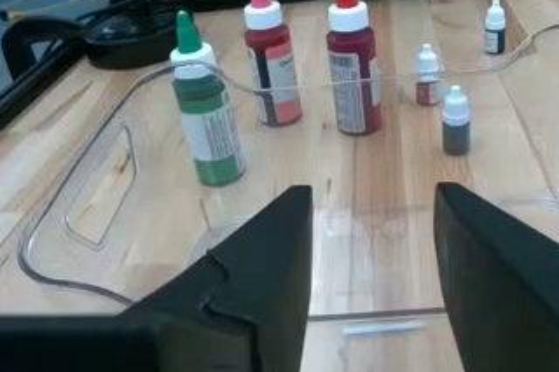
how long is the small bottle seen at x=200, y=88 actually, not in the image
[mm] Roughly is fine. I make the small bottle seen at x=200, y=88 about 119 millimetres.
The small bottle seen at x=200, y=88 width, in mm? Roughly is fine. Around 32 millimetres, I'd say.
